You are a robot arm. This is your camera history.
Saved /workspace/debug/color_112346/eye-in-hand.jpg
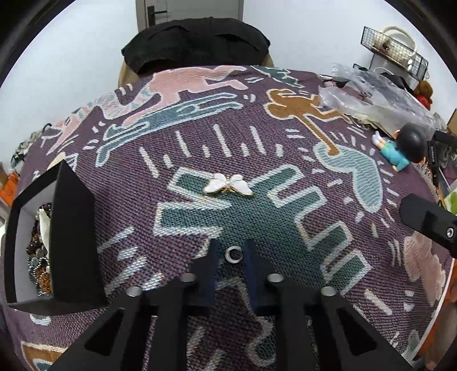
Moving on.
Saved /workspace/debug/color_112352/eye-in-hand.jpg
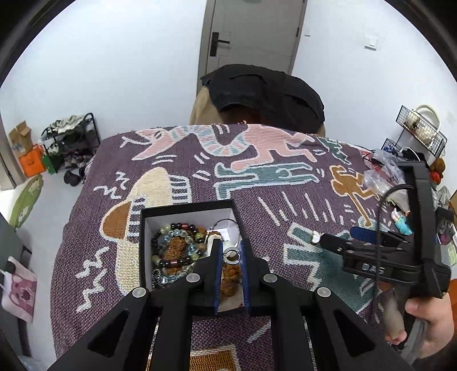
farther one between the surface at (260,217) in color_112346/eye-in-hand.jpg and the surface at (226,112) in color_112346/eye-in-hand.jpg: surface at (226,112) in color_112346/eye-in-hand.jpg
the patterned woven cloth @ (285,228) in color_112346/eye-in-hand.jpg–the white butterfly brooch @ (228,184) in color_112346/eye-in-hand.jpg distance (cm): 6.2
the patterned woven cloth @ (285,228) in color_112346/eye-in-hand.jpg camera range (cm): 13.9
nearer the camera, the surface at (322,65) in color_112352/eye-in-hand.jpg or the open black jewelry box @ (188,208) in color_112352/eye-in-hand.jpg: open black jewelry box @ (188,208) in color_112352/eye-in-hand.jpg
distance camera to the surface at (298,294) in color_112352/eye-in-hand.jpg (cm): 6.3
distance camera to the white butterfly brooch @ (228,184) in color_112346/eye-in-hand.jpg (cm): 15.3
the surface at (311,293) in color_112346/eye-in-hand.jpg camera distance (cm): 6.6
